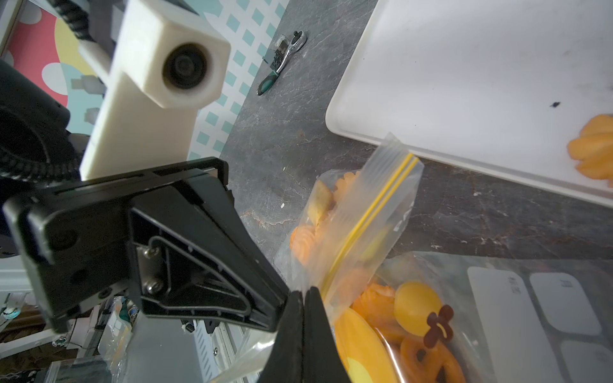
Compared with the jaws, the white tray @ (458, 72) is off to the right.
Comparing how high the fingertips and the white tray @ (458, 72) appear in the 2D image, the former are lower.
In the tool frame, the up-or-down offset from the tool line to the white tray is 86 millimetres up.
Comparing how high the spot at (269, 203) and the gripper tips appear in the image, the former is higher.
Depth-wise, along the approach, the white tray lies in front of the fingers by 159 millimetres.
